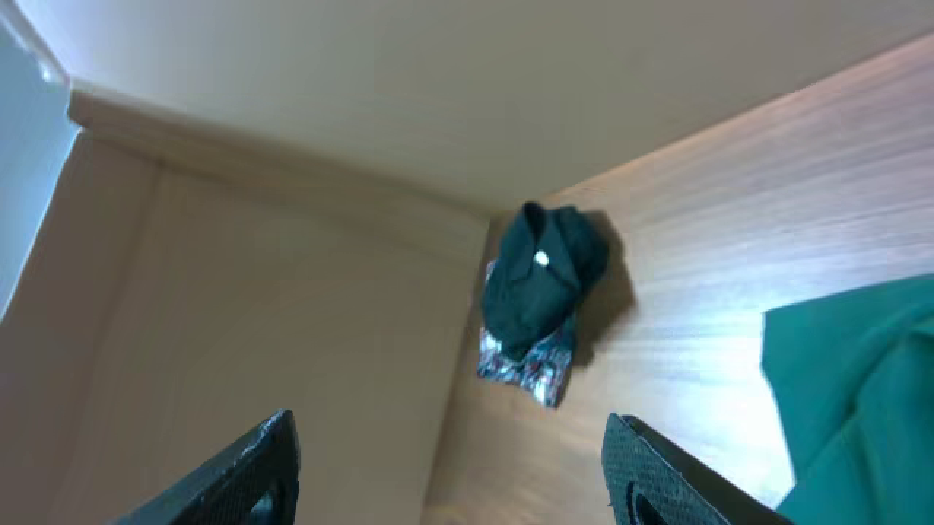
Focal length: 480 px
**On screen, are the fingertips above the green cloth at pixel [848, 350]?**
no

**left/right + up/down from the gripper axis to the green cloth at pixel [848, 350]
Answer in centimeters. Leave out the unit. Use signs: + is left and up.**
-25.5, -11.2

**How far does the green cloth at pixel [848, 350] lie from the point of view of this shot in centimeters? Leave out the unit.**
31.0

